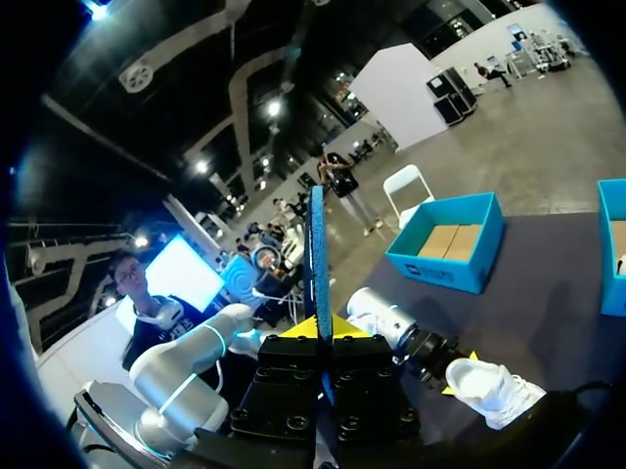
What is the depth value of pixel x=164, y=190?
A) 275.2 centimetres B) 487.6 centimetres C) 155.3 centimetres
B)
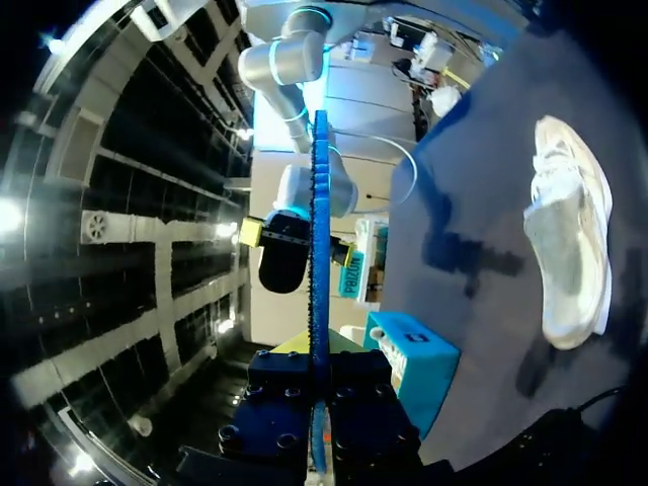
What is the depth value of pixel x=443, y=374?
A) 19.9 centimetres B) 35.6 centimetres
B)
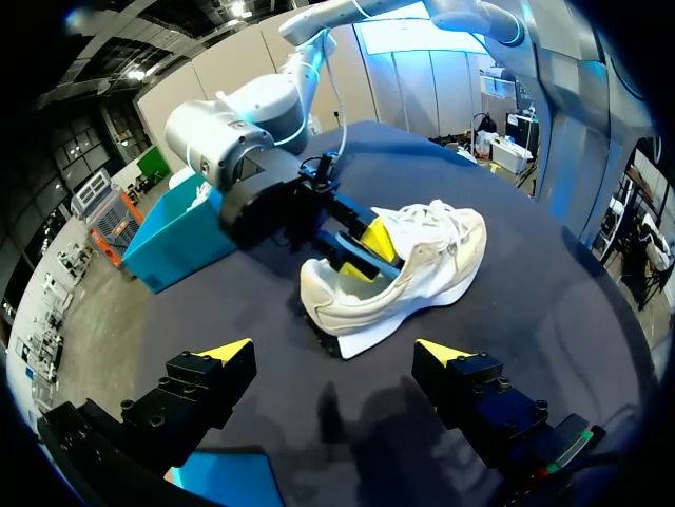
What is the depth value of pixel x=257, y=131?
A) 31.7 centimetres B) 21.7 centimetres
B)
